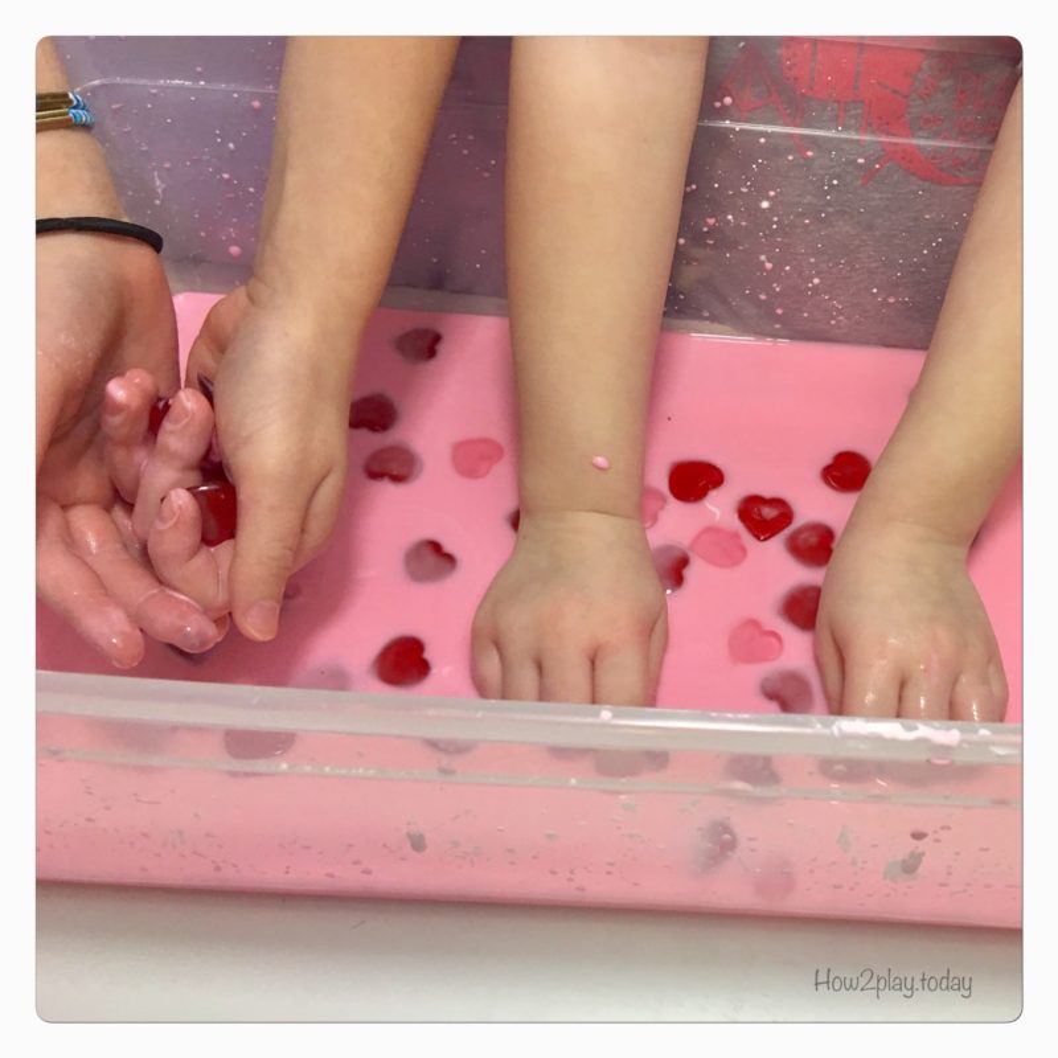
(1) Depth estimate for the clear plastic bin at column 527, row 759, please. Use cm. Digits only.
Solution: 59.8
(2) What's the distance to the dark red heart at column 217, row 511 from the camera position, in cm? Digits only.
Solution: 67.3
(3) Who is nearer to the camera, the surface at column 669, row 755 or the surface at column 318, row 336?
Solution: surface at column 669, row 755
(4) Which one is more distant from the lens: the surface at column 984, row 755 or the surface at column 913, row 561?
Solution: surface at column 913, row 561
(5) How much distance lies between the clear plastic bin at column 527, row 759 and the dark red heart at column 217, row 511, point to point, in cm? Digits only.
Solution: 16.0
